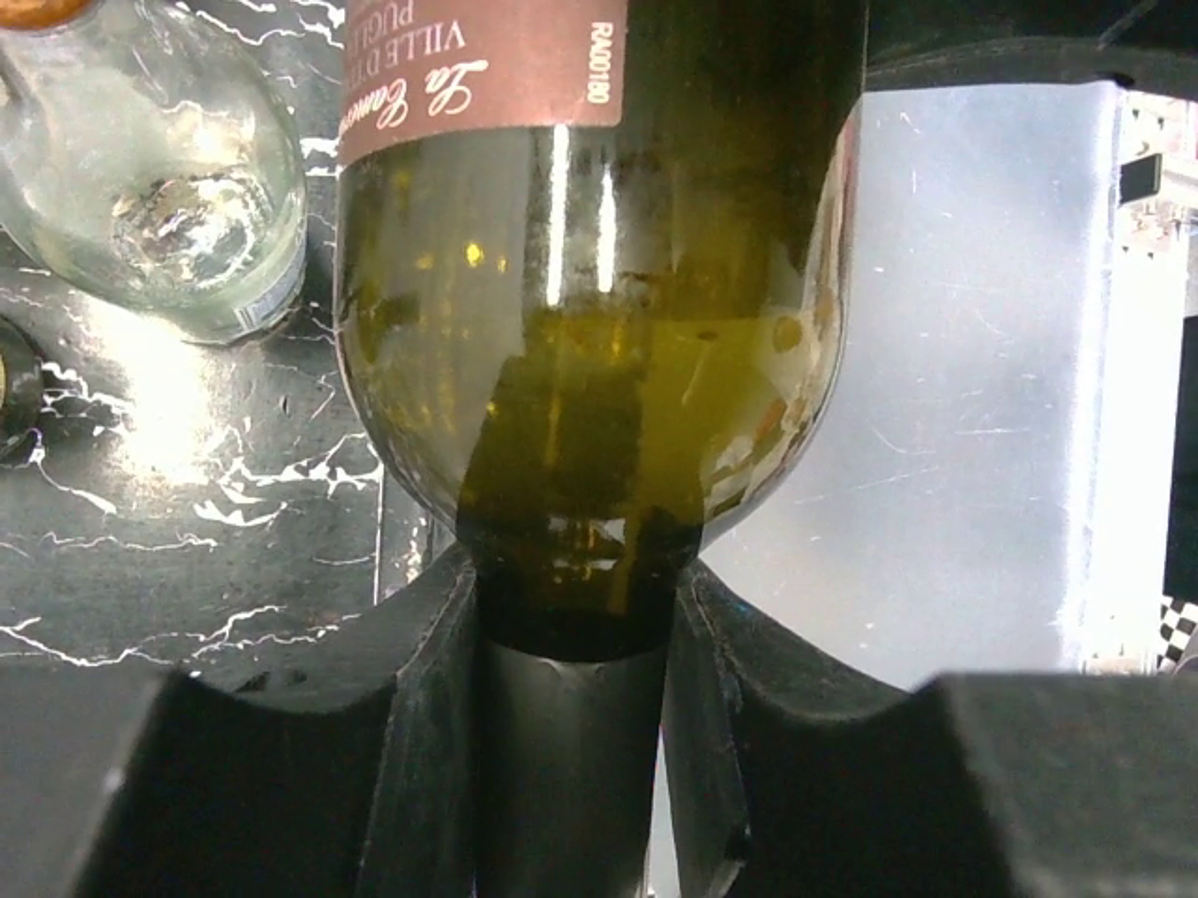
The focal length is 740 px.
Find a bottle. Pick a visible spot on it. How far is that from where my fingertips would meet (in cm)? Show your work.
Where the fingertips would meet: at (576, 544), depth ≈ 14.9 cm
Bottle: at (596, 191), depth ≈ 7.6 cm
Ahead = object depth - fingertip depth = 7.6 - 14.9 = -7.3 cm
Right of the fingertips ≈ 0.3 cm
Down from the fingertips ≈ -4.6 cm
Total distance = sqrt(ahead^2 + right^2 + down^2) = sqrt((-7.3)^2 + 0.3^2 + (-4.6)^2) = 8.6 cm
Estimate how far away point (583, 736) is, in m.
0.100
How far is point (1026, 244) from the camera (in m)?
0.525
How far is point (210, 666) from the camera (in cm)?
34.6
